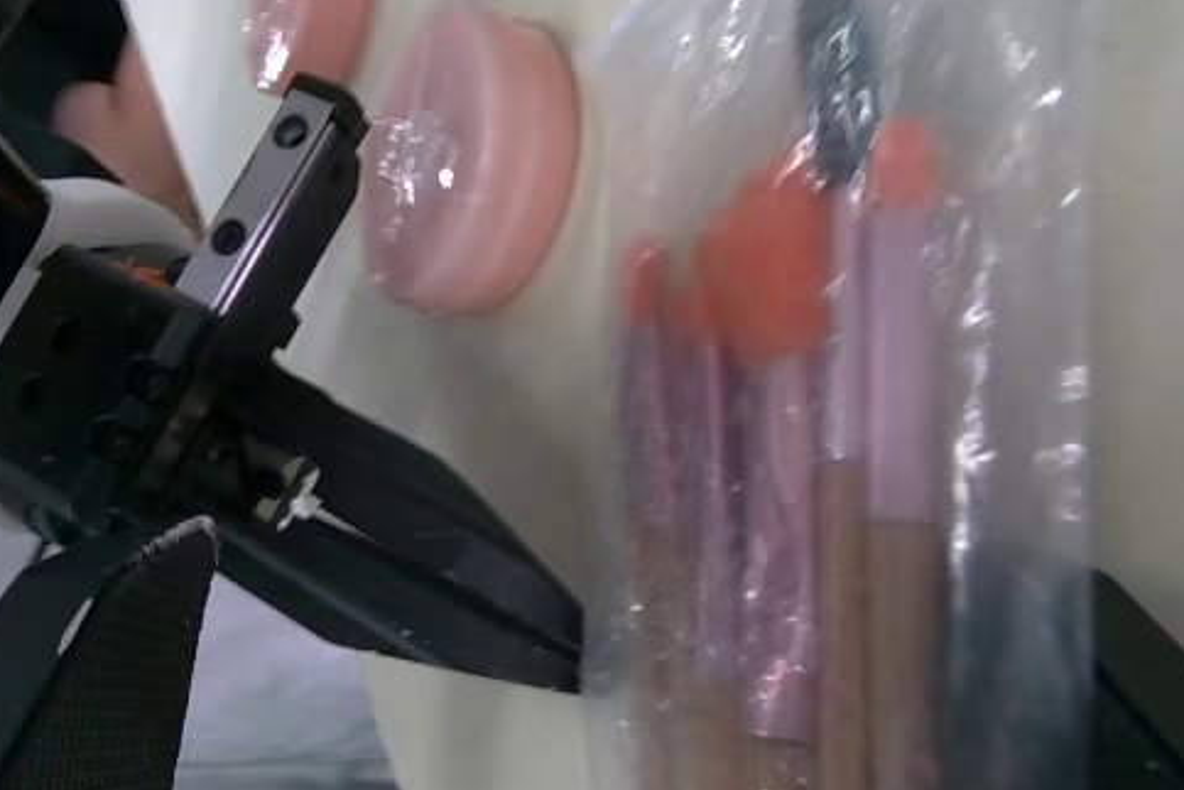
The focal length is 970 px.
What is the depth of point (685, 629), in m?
0.115
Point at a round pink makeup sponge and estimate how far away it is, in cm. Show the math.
Location: (471, 158)
Opposite edges: (416, 308), (525, 24)
Size in the image = √((525 − 416)² + (308 − 24)²) = 304 px
Real size ≈ 5.1 cm
Depth = focal length × real size ÷ size in the image = 970 × 5.1 ÷ 304 = 16.3 cm
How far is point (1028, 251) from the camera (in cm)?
8.5
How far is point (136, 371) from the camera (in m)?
0.129
